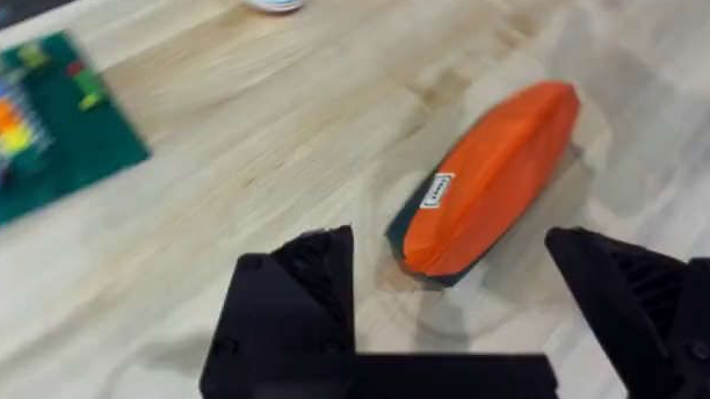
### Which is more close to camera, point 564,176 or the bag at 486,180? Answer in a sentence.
In the comparison between point 564,176 and the bag at 486,180, the closer to the camera is the bag at 486,180.

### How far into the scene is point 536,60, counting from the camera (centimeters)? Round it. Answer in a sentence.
From the lens, point 536,60 is about 51 cm away.

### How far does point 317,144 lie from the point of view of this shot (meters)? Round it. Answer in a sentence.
Seen from the camera, point 317,144 lies at a depth of 0.41 m.

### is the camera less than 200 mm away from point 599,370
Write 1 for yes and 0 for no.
0

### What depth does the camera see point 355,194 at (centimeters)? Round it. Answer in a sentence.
From the viewpoint of this photo, point 355,194 is 40 cm away.

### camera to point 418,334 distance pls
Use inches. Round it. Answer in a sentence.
From where the picture was taken, point 418,334 is about 14 in away.

